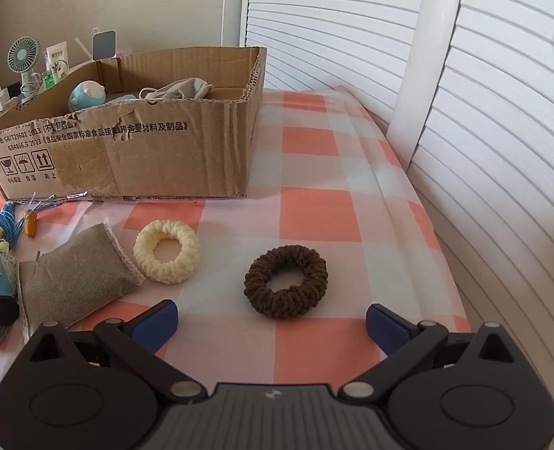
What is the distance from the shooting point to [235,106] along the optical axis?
0.529 feet

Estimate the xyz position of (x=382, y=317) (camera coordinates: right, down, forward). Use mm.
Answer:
(44, 38, 112)

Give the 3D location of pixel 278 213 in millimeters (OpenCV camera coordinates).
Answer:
(1, -8, 209)

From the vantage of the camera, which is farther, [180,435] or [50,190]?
[50,190]

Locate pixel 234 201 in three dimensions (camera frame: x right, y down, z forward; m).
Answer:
(-0.032, -0.017, 0.216)

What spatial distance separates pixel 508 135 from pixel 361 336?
0.734ft

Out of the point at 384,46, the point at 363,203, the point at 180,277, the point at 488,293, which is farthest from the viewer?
the point at 384,46

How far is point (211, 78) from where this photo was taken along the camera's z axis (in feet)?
1.207

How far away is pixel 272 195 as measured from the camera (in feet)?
0.734

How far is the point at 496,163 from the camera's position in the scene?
0.704 ft

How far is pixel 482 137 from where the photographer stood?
22.3cm

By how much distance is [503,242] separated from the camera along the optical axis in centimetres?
22.2

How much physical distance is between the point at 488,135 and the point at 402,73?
17.2cm

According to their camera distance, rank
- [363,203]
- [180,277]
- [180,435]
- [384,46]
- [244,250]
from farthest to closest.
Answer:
[384,46]
[363,203]
[244,250]
[180,277]
[180,435]

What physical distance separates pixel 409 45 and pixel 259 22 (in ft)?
1.858

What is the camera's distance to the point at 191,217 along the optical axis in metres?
0.202

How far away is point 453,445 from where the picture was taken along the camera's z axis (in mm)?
35

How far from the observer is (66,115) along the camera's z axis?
154 millimetres

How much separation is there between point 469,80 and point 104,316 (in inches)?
14.00

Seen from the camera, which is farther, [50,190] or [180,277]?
[50,190]

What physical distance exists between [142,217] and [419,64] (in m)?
0.317

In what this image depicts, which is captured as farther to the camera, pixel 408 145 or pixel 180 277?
pixel 408 145

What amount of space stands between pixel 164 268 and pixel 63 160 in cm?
12.5
